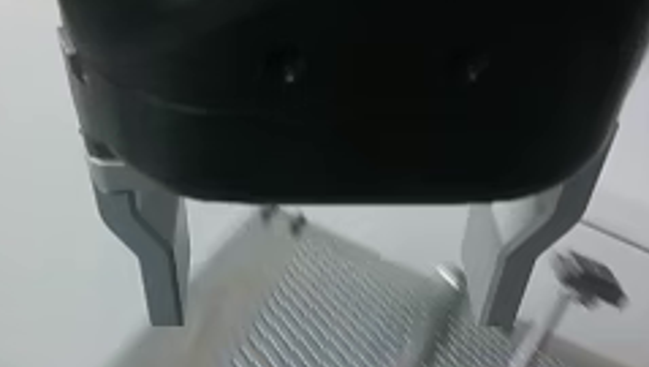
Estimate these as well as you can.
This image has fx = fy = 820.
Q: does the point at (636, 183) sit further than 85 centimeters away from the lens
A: Yes
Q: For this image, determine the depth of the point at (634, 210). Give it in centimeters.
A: 140.4 centimeters
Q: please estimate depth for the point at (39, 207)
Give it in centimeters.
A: 135.3 centimeters
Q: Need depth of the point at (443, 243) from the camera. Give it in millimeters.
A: 1264 millimeters
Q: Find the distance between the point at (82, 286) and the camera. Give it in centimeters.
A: 137.6 centimeters
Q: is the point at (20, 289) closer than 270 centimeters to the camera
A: Yes
